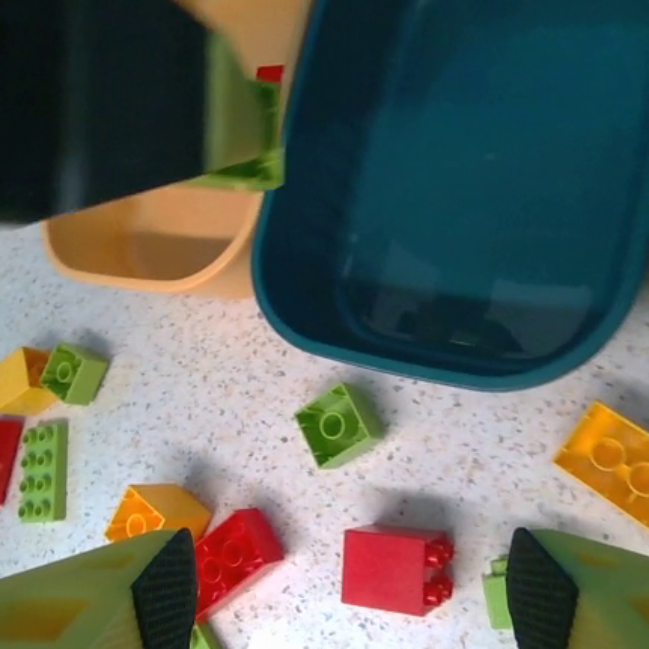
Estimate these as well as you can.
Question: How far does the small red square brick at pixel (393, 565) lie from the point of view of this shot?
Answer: approx. 25.2 cm

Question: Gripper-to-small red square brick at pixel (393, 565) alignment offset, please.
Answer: right by 2.0 cm, down by 12.6 cm

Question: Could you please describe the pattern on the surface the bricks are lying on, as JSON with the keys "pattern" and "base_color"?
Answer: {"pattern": "speckled", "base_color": "off-white"}

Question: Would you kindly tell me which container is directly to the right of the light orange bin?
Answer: A dark teal bin is directly to the right of it.

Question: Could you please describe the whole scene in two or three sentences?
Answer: Toy building bricks in green, red and yellow-orange are scattered over a pale speckled surface. A dark teal bin and a light orange bin stand at the top of the view, with a dark, blurry object partly covering the orange one. Green and black gripper fingers reach in from the two bottom corners.

